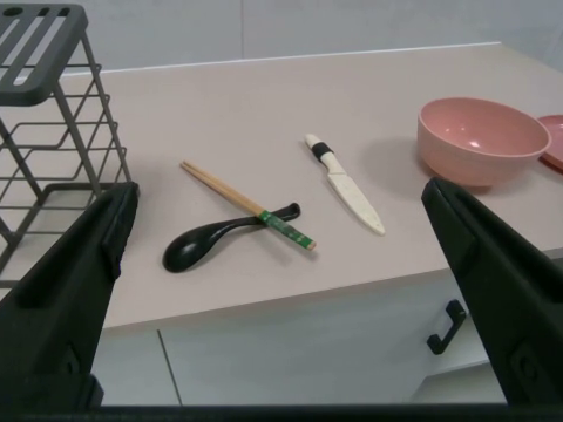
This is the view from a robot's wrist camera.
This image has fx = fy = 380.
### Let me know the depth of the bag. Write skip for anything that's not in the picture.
skip

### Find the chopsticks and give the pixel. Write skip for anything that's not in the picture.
<248, 205>

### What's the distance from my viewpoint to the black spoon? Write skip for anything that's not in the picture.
~385 mm

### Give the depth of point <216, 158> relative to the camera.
~528 mm

